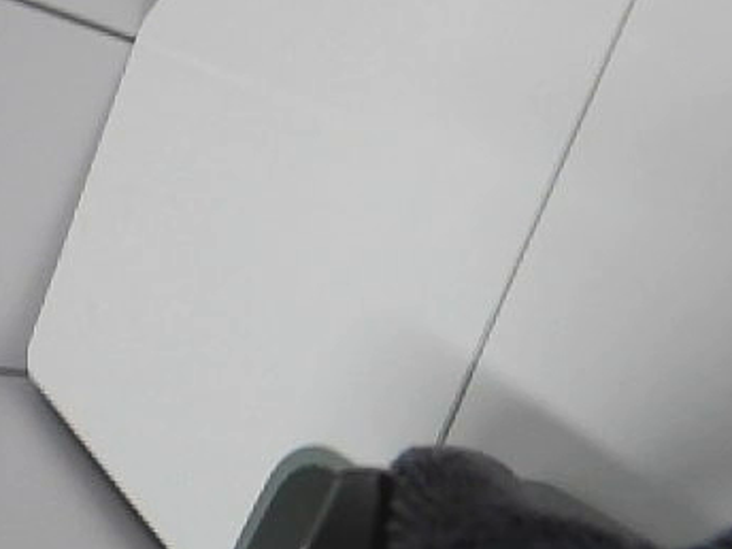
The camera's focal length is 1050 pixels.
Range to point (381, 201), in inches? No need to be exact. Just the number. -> 33
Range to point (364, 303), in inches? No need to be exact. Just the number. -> 32
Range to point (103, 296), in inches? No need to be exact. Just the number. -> 44
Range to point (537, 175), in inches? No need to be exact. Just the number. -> 28
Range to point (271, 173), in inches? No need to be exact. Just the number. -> 37
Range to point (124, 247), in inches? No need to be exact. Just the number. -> 43
